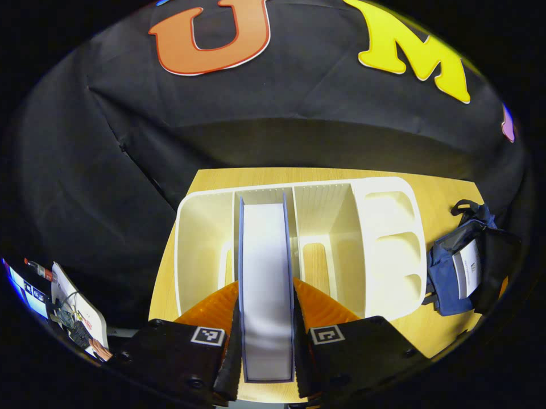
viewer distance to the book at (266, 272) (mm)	115
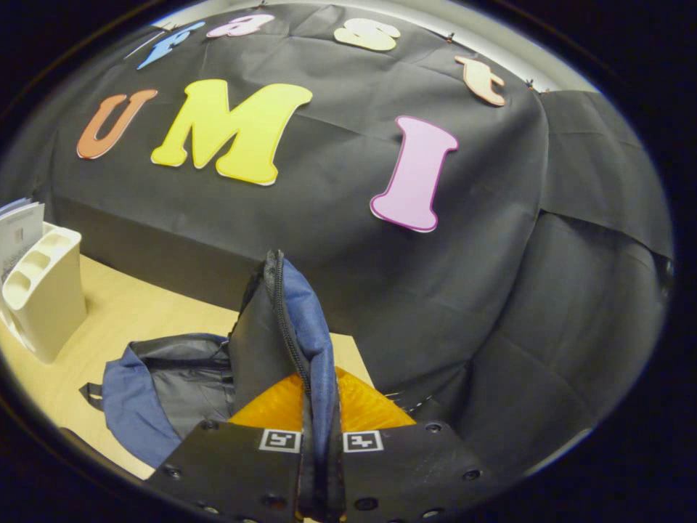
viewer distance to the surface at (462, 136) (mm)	481
